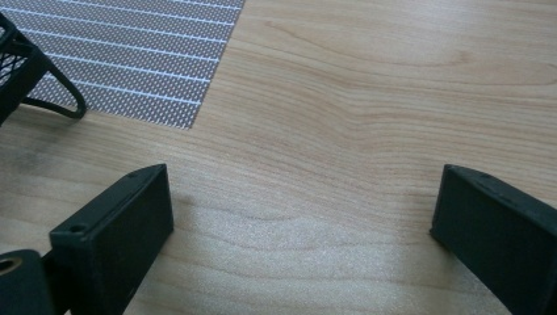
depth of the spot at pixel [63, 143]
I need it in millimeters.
Estimated at 113mm.

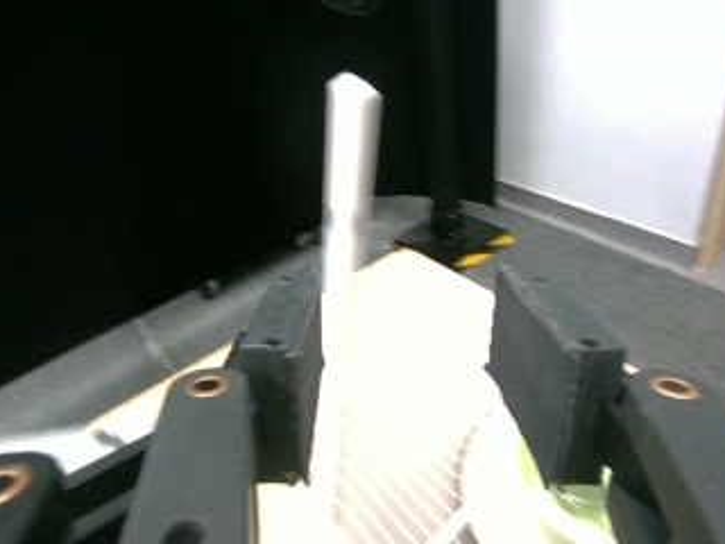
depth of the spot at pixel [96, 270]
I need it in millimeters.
Estimated at 1376mm.

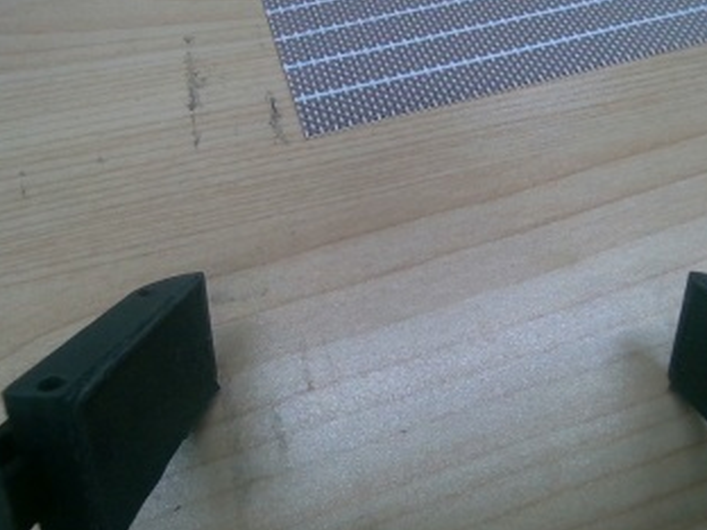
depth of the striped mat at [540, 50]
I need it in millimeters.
Estimated at 138mm.

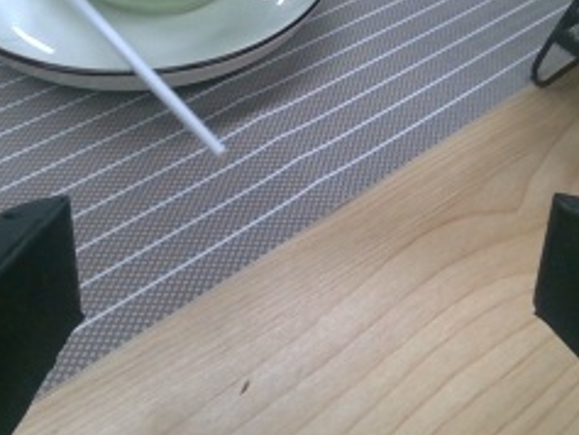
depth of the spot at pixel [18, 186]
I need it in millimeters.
Estimated at 188mm.

